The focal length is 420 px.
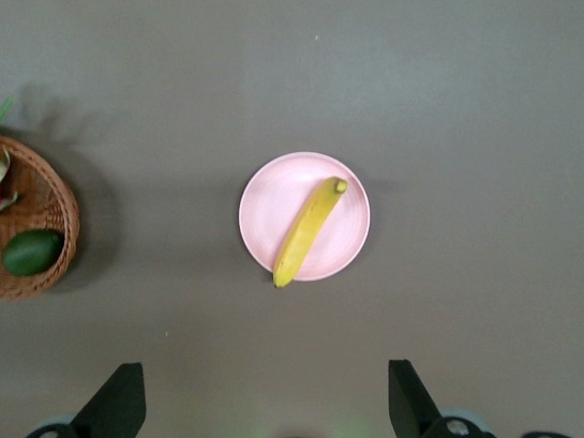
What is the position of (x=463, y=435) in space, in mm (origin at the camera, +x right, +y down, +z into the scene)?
(42, 53, 100)

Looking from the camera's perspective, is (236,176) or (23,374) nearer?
(236,176)

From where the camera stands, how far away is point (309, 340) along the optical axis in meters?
0.695

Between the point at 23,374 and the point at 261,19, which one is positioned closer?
the point at 261,19

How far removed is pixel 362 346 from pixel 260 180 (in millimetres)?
327

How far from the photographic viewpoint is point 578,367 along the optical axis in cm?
70.1

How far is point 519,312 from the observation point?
680mm

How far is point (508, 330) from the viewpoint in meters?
0.687

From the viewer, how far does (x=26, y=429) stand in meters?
0.743

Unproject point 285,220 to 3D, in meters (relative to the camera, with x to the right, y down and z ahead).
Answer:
(-0.010, 0.002, 0.648)

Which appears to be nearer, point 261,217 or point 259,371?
point 261,217

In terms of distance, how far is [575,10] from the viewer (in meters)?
0.577

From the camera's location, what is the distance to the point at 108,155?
63.1cm

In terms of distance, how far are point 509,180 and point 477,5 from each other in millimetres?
259

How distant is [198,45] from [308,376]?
558 millimetres

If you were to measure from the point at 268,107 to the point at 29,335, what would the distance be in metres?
0.556

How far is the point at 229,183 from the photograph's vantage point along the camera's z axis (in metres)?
0.638

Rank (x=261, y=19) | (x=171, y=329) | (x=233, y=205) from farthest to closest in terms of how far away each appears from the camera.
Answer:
1. (x=171, y=329)
2. (x=233, y=205)
3. (x=261, y=19)

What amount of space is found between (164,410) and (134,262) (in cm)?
27.6

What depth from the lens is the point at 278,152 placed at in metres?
0.628

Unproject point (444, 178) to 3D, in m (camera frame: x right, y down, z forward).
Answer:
(0.233, -0.062, 0.633)

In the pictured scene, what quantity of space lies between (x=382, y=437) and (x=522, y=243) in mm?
416

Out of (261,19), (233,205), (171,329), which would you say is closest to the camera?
(261,19)
